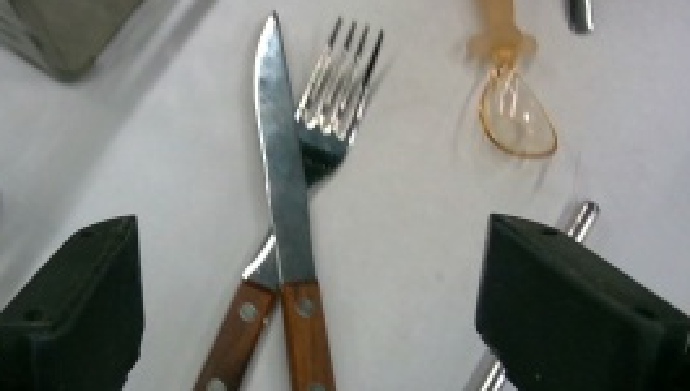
<question>What's the camera depth reading for the knife at (290, 225)? Answer in meters.</question>
<answer>0.201</answer>
<question>The spot at (193, 342) vs the spot at (246, 74): is the first one nearer the camera?</question>
<answer>Yes.</answer>
<question>Relative to the camera, is the spot at (69, 191) nearer than the spot at (540, 384)?</question>
<answer>No.</answer>
<question>Could you estimate how far the spot at (475, 368) is from the camera? Answer in meters.</question>
<answer>0.203</answer>
<question>What's the range from the camera to the spot at (160, 108)? Answer in meters.</question>
<answer>0.214</answer>
